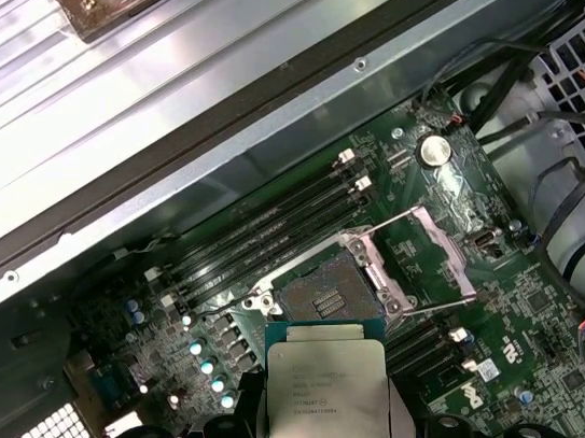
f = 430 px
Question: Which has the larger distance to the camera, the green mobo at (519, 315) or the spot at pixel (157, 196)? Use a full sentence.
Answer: In this photo, of the green mobo at (519, 315) and the spot at pixel (157, 196), the more distant one is the green mobo at (519, 315).

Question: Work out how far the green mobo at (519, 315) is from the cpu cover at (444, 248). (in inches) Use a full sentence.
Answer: The segment joining the green mobo at (519, 315) and the cpu cover at (444, 248) has a length of 3in.

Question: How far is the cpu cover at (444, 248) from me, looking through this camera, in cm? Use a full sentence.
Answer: Along the camera's viewing axis, the cpu cover at (444, 248) is 26cm out.

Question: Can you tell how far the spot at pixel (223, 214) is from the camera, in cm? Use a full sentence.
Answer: The camera is separated from the spot at pixel (223, 214) by 29cm.

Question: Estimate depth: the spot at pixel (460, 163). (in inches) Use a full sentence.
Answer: The spot at pixel (460, 163) has a depth from the camera of 11in.

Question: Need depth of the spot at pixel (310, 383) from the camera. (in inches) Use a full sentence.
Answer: The spot at pixel (310, 383) appears at a camera distance of 6in.

